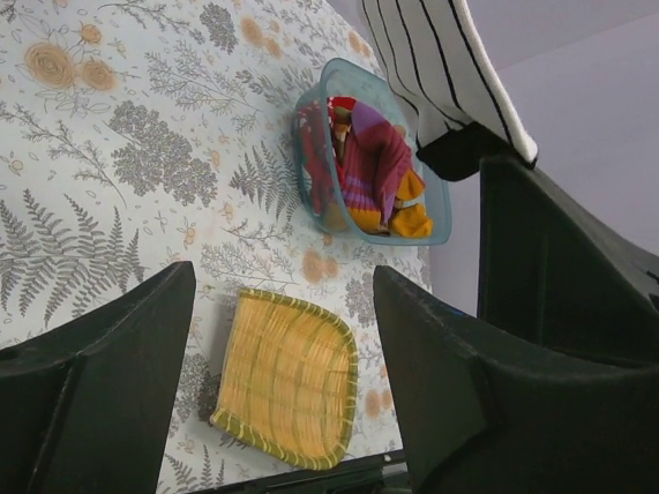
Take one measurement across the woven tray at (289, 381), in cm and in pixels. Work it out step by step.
Real size ≈ 15.8 cm
Opposite edges: (274, 455), (309, 303)
Size in pixels = √((309 - 274)² + (455 - 303)²) = 156 px
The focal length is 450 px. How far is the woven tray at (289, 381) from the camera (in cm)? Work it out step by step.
Depth = focal length × real size / size in pixels = 450 × 15.8 / 156 = 45.6 cm
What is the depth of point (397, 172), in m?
0.625
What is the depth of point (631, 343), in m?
0.171
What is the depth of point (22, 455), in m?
0.061
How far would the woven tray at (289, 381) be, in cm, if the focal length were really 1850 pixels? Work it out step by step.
Depth = focal length × real size / size in pixels = 1850 × 15.8 / 156 = 187.4 cm
